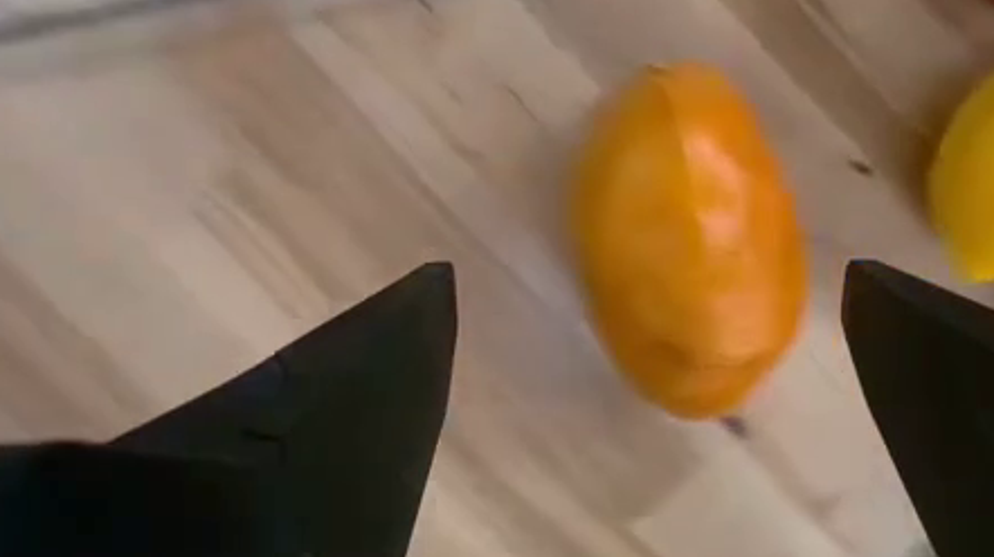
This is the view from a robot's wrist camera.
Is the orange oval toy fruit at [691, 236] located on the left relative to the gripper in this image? No.
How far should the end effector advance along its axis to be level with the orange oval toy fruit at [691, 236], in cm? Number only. 5.4
